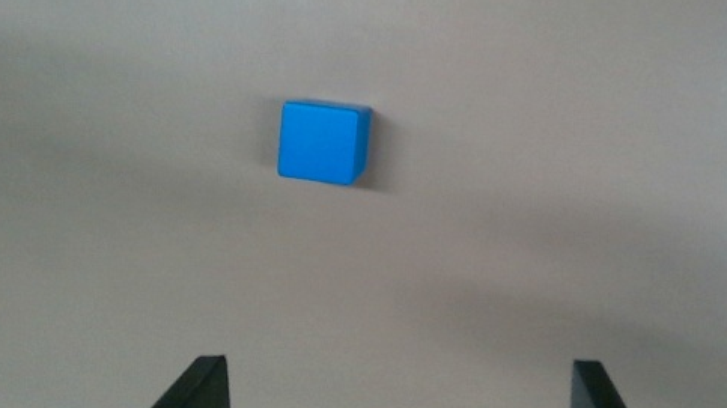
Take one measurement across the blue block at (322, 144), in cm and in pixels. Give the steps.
Real size ~ 5.1 cm
Edges: (318, 181), (328, 102)
Size in pixels = sqrt((328 - 318)**2 + (181 - 102)**2) = 80 px
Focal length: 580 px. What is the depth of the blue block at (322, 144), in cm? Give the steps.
Depth = focal length * real size / size in pixels = 580 * 5.1 / 80 = 37.0 cm
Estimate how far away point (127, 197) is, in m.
0.431
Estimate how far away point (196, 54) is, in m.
0.412
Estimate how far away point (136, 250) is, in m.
0.437
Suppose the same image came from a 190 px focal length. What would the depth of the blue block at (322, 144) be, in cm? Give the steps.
Depth = focal length * real size / size in pixels = 190 * 5.1 / 80 = 12.1 cm
